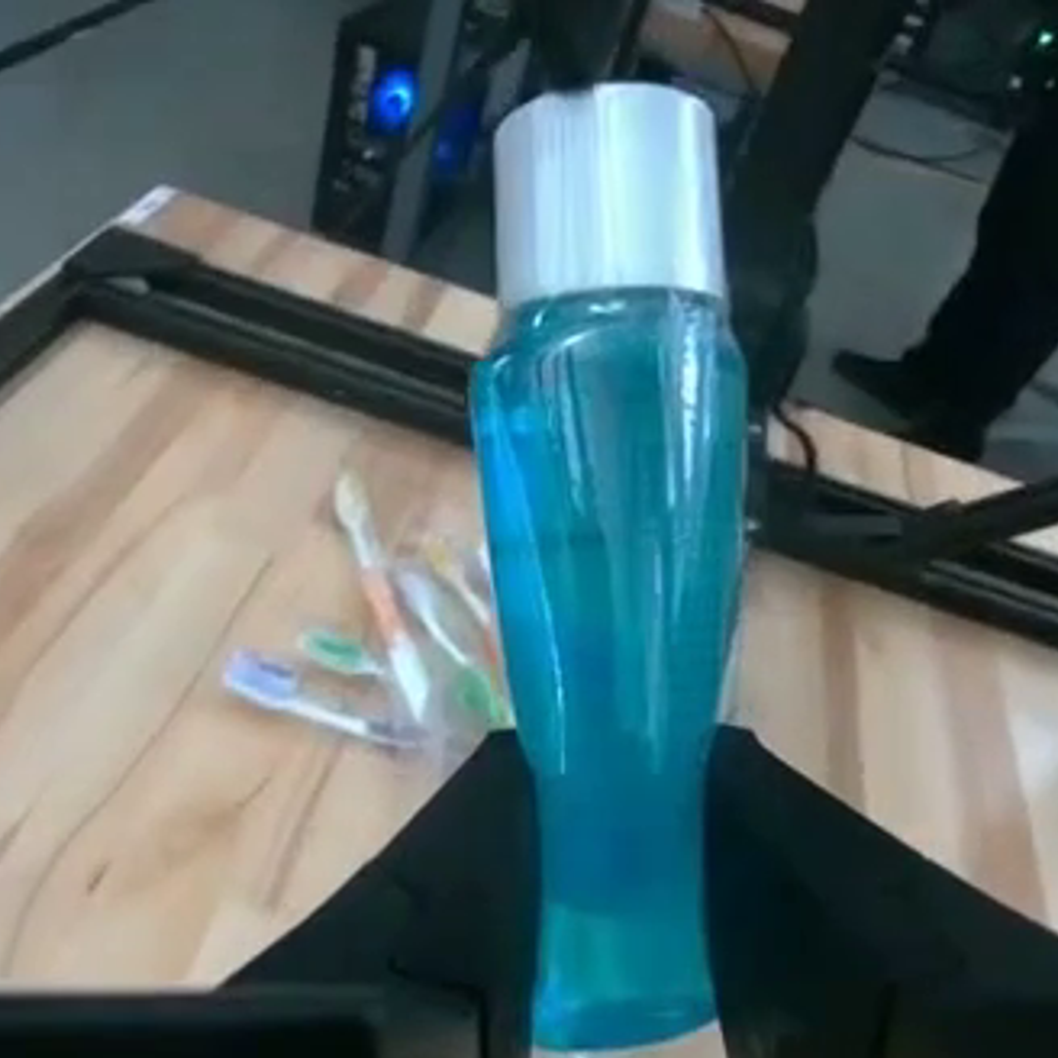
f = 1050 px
is the white cap thinner than 1 cm across
(yes/no)
=> no
Give me the range from the camera to the white cap.
=> 9.2 cm
